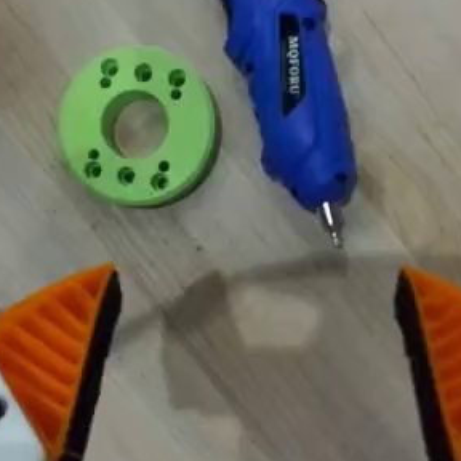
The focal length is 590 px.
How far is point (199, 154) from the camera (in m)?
0.320
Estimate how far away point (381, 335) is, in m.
0.336
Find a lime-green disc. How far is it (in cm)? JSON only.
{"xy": [133, 74], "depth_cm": 32.2}
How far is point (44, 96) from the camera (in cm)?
34.5
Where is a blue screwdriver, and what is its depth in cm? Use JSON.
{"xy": [276, 45], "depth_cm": 29.4}
